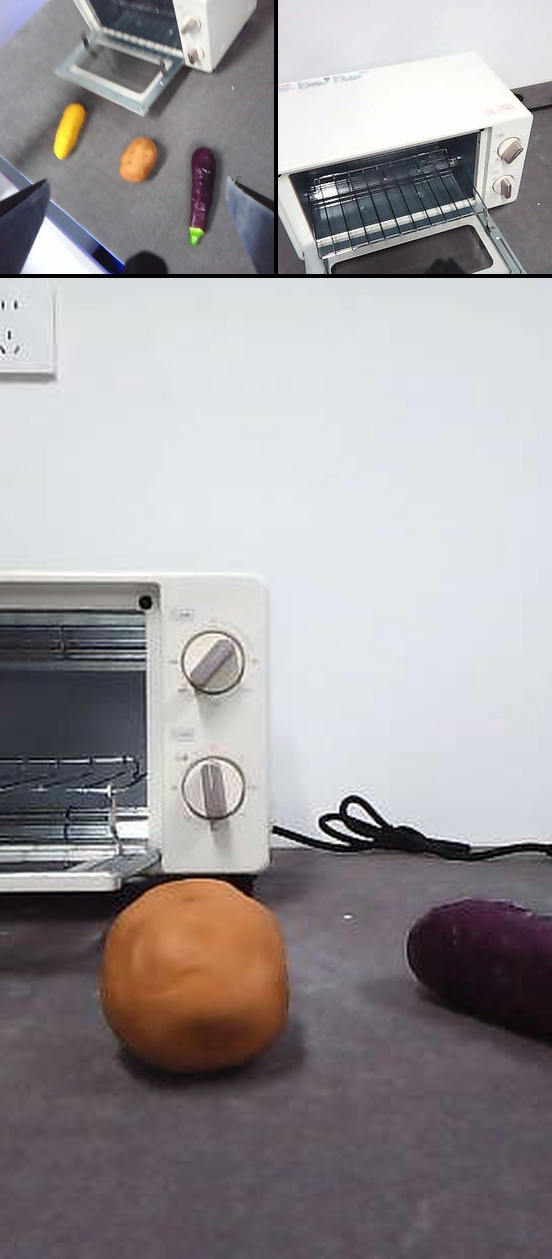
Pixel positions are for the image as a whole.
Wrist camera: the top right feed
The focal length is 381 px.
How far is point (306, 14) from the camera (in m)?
0.69
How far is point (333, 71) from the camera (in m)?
0.78
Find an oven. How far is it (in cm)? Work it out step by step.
Location: (386, 93)
Opposite edges: (280, 219), (521, 179)
Apparent size = √((521 - 280)² + (219 - 179)²) = 244 px
Actual size ≈ 36.0 cm
Distance = focal length × actual size / apparent size = 381 × 36.0 / 244 = 56.2 cm
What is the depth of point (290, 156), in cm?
46.3
